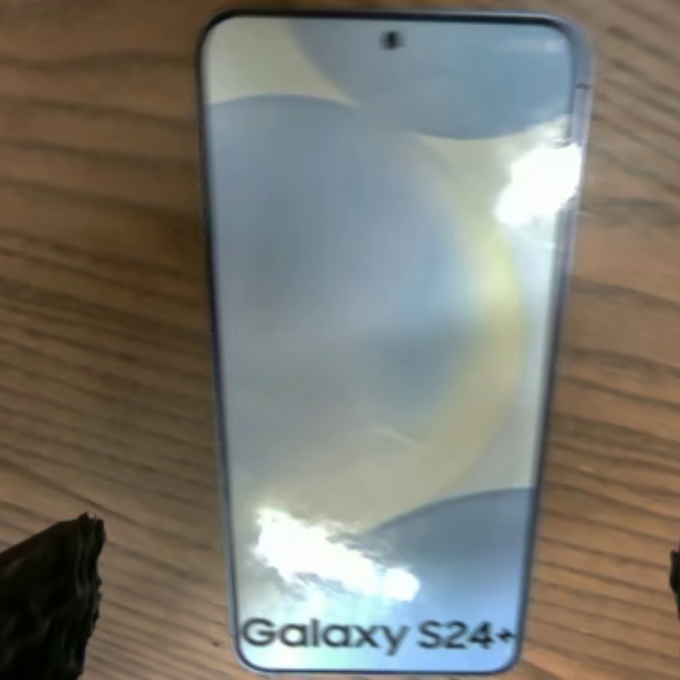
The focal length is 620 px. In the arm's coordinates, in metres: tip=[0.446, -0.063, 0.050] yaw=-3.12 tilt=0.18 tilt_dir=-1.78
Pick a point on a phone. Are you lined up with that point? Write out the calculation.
Phone: at (384, 322)
Where the gripper would land: (382, 434)
Gap right in the image ≈ 0.000 m
Gap up in the image ≈ 0.027 m
Image right, in the arm's axes = (cos(yaw), sin(yaw)) = (cos(-3.12), sin(-3.12)) = (-1.000, -0.022)
Image up, in the arm's axes = (-sin(yaw), cos(yaw)) = (0.022, -1.000)
Move = gap right * image right + gap up * image up = 0.000 * (-1.000, -0.022) + 0.027 * (0.022, -1.000) = (0.001, -0.027) m
New position = tip + move = (0.446, -0.063) + (0.001, -0.027) = (0.447, -0.090) m
Distance to move = sqrt(0.001^2 + (-0.027)^2) = 0.027 m
Lined up (within 0.02 m)? 0.027 >= 0.02, so no
